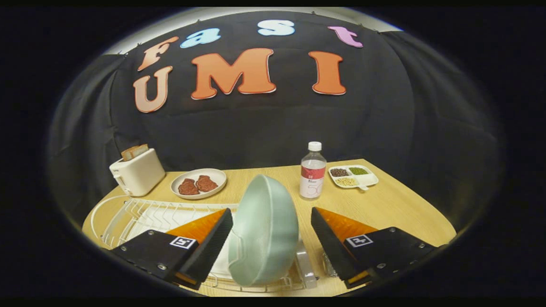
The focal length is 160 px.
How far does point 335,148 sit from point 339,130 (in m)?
0.088

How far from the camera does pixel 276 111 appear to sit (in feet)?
1.864

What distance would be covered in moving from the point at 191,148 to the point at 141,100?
42.0cm

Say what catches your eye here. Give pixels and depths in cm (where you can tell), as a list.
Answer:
- white wire dish rack (149, 215)
- light wooden tabletop (401, 209)
- white cap (315, 146): 33.3 cm

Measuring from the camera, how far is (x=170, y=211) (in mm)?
332

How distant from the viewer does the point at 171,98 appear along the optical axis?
0.531 meters

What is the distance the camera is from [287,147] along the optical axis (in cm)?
62.3

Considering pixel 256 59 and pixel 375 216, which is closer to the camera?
pixel 375 216

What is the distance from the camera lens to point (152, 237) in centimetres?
6.0

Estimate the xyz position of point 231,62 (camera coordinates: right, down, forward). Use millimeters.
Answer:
(-156, -408, 486)

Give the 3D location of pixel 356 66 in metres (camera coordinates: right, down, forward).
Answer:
(0.363, -0.430, 0.491)

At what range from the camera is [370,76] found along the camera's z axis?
50.3 centimetres

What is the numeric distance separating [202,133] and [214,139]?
2.52 inches

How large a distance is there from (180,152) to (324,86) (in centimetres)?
70.1

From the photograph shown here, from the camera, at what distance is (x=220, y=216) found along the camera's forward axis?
12.2cm

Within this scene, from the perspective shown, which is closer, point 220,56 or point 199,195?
point 199,195

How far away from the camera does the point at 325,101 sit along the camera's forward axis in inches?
21.84

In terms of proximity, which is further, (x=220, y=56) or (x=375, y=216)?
(x=220, y=56)
